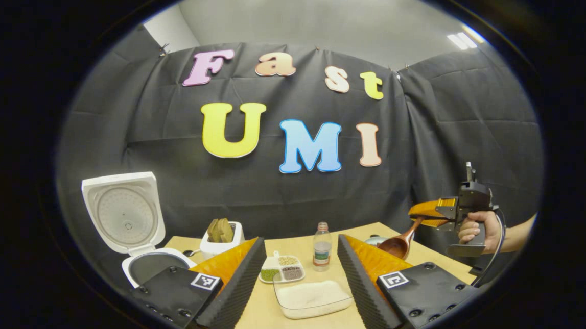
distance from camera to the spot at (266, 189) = 83.6 centimetres
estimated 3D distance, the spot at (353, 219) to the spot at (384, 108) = 87.2 centimetres
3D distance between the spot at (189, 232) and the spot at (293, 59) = 135.9 centimetres
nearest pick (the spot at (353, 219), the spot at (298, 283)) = the spot at (298, 283)
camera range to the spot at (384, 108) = 93.3 centimetres
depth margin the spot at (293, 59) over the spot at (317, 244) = 37.7 centimetres
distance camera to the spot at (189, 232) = 71.5 centimetres
